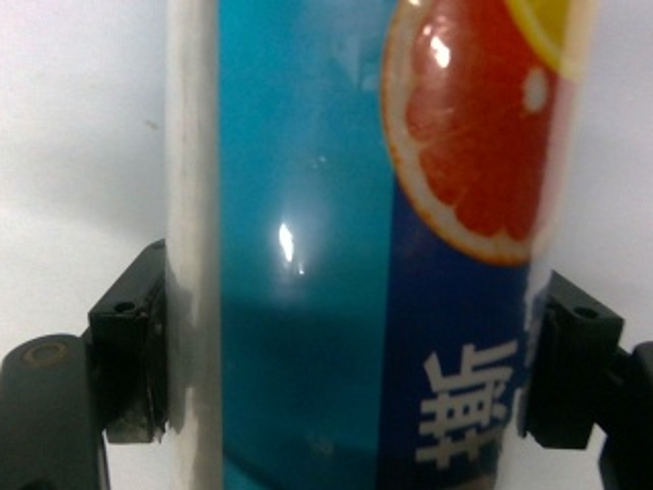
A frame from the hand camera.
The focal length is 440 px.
greater camera distance (point <558, 360>, the roll near <364, 246>) = Point <558, 360>
point <590, 68> depth estimate = 0.11 meters
point <143, 141> distance from viewpoint = 0.10 meters
range to point <19, 119> = 0.10 meters
point <76, 297> distance from the roll near <364, 246> = 0.09 meters
